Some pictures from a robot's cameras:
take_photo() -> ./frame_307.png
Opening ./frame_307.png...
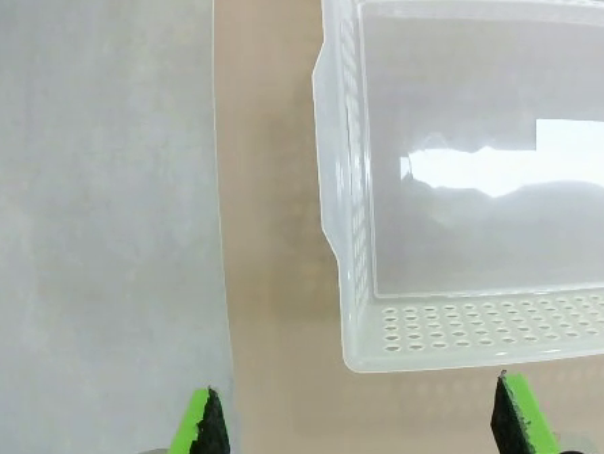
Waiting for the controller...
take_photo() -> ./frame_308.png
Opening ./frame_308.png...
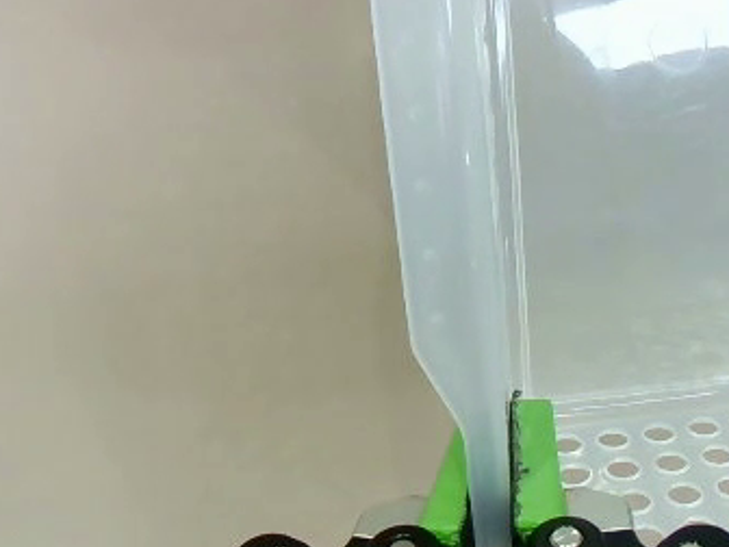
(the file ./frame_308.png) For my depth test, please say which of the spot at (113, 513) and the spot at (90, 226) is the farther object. The spot at (113, 513)
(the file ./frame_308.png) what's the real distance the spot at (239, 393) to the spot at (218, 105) 9.8 cm
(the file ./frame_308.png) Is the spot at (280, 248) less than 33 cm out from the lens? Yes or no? Yes
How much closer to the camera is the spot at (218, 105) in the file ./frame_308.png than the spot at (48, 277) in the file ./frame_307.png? 108.1 cm
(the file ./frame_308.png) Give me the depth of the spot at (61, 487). 30.5 cm
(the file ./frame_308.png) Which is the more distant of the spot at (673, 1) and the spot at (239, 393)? The spot at (239, 393)
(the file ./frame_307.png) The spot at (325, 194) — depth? 21.8 cm
